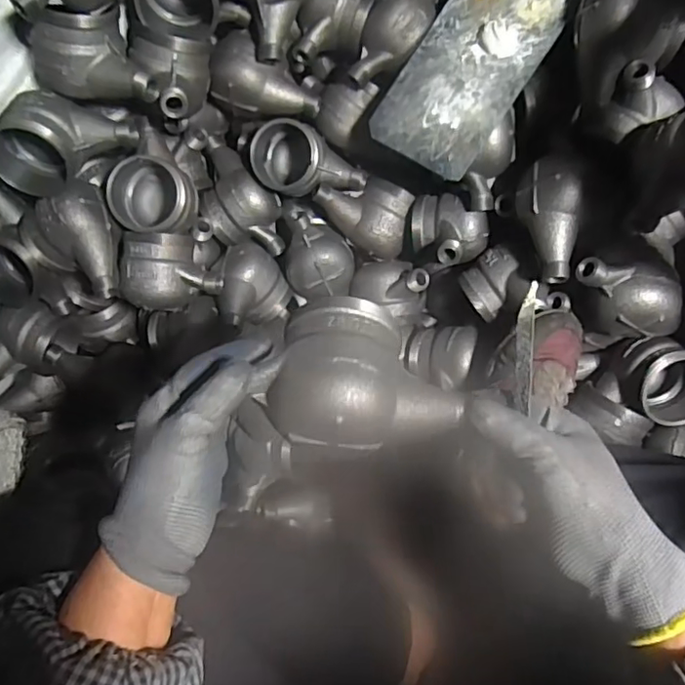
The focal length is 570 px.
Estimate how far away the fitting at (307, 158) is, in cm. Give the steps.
Opposite edges: (275, 118), (358, 190)
Real size: about 13.2 cm
Apparent size = sqrt((358 - 275)^2 + (190 - 118)^2) = 110 px
Distance = focal length * real size / apparent size = 570 * 13.2 / 110 = 68.4 cm
